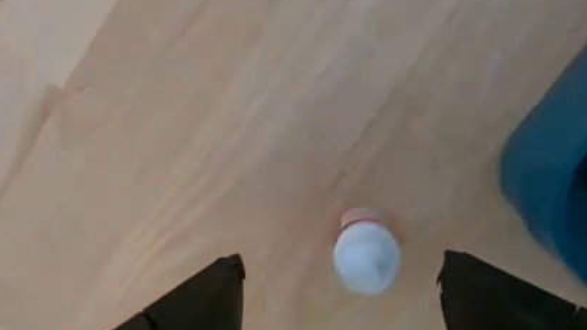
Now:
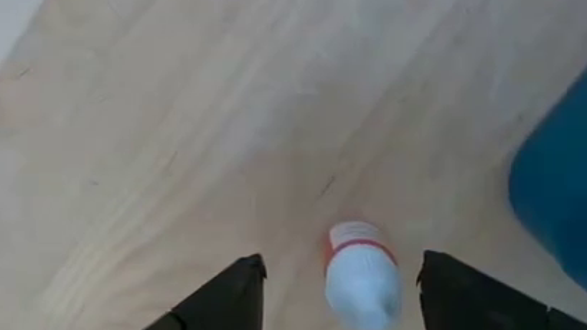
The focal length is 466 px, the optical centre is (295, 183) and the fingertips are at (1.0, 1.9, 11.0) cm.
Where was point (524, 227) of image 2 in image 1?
[516, 212]
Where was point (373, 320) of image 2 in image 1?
[372, 280]
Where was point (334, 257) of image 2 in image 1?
[342, 234]
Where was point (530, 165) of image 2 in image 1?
[515, 153]
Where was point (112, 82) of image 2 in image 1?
[158, 92]
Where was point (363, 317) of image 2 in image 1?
[364, 278]
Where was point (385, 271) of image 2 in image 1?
[382, 240]
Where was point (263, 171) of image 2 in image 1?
[283, 167]
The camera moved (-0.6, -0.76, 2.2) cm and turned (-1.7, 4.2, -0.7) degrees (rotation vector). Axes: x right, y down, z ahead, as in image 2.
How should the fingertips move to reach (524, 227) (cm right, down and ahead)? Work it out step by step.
Same point in image 1: (516, 212)
Lens distortion: small
Corrected for the turn = (516, 212) rotated by (1.7, -4.2, 0.7) degrees = (475, 200)
Parallax in x = 475 - 524 = -49 px
Pixels from centre = 475 - 295 = 180 px
Depth = (focal length × move right - pixels from centre × move ahead) / parallax = (466 × (-0.6) - 180 × 2.2) / (-49) = (-279.6 - 396) / (-49) = -675.6 / (-49) = 13.8 cm
Right of the camera = (x - centre x) × depth / focal length = (524 - 295) × 13.8 / 466 = 6.8 cm
Down from the camera = (y - centre y) × depth / focal length = (227 - 183) × 13.8 / 466 = 1.3 cm
Offset = (right, down, depth) - fingertips = (6.8, 1.3, 13.8) - (1.0, 1.9, 11.0) = (5.8, -0.6, 2.8) cm
Between the fingers? no
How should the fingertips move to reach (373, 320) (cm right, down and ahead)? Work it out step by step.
Same point in image 1: (372, 280)
Lens distortion: small
Corrected for the turn = (372, 280) rotated by (1.7, -4.2, 0.7) degrees = (336, 266)
Parallax in y = 266 - 320 = -54 px
Pixels from centre = 266 - 183 = 83 px
Depth = (focal length × move down - pixels from centre × move ahead) / parallax = (466 × (-0.76) - 83 × 2.2) / (-54) = (-354.16 - 182.6) / (-54) = -536.76 / (-54) = 9.9 cm
Right of the camera = (x - centre x) × depth / focal length = (373 - 295) × 9.9 / 466 = 1.7 cm
Down from the camera = (y - centre y) × depth / focal length = (320 - 183) × 9.9 / 466 = 2.9 cm
Offset = (right, down, depth) - fingertips = (1.7, 2.9, 9.9) - (1.0, 1.9, 11.0) = (0.7, 1.0, -1.1) cm
Between the fingers? yes
